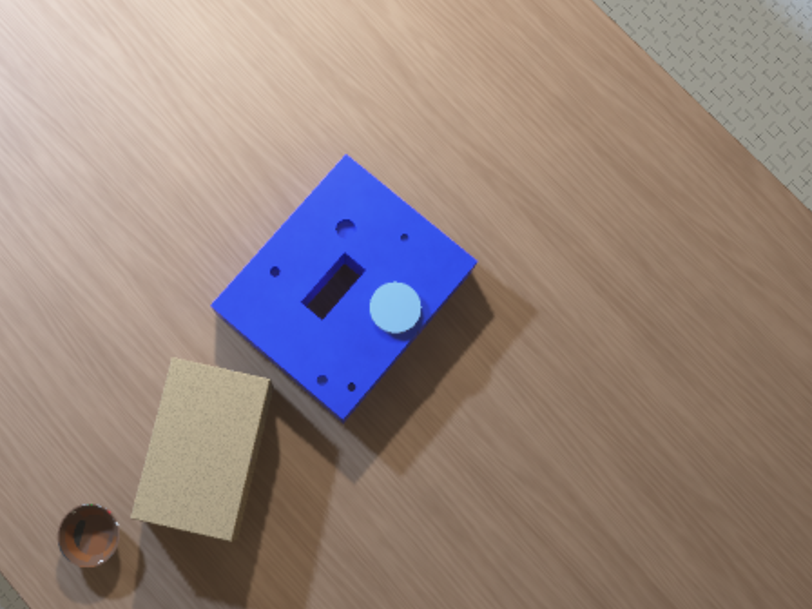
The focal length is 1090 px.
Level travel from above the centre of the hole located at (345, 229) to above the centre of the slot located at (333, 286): 6 cm
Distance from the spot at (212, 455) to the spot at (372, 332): 19 cm
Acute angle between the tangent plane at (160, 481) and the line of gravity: 90°
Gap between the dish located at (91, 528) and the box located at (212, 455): 2 cm
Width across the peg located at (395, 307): 5 cm
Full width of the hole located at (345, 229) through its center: 2 cm
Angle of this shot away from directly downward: 11°
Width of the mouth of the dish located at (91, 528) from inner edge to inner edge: 6 cm
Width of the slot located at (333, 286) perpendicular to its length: 3 cm
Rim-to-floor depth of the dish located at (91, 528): 2 cm
